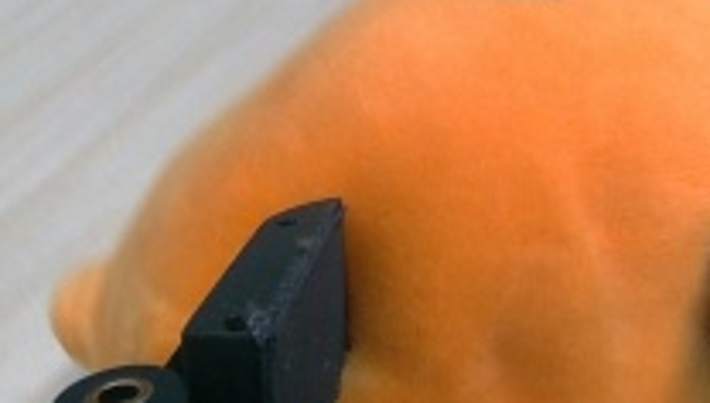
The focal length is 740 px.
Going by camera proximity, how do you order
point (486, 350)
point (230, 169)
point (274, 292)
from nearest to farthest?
point (274, 292)
point (486, 350)
point (230, 169)

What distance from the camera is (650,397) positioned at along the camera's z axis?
0.09m

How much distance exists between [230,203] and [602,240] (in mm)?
54

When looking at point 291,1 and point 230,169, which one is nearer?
point 230,169

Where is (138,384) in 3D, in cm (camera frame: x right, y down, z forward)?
(-1.9, 1.6, 6.9)

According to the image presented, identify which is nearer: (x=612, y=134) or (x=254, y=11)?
(x=612, y=134)

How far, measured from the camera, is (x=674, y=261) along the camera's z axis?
93 millimetres

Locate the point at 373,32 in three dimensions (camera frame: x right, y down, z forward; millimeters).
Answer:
(3, -25, 110)

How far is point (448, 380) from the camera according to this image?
0.10m

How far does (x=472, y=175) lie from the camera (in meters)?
0.10

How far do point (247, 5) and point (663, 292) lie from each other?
225 mm

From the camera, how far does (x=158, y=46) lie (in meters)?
0.27

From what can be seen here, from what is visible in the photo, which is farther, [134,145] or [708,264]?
[134,145]

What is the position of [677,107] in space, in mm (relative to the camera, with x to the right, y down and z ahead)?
(44, -13, 95)

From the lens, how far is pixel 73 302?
187mm

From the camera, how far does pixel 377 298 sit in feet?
0.33

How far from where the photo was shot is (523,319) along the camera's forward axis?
0.09 meters

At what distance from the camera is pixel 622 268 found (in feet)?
0.30

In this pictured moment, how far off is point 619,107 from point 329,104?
1.60 inches

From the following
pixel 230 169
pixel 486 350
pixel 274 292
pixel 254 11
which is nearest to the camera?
pixel 274 292

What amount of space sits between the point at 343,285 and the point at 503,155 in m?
0.03

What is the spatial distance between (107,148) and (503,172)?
0.559ft

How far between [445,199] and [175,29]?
7.96 inches
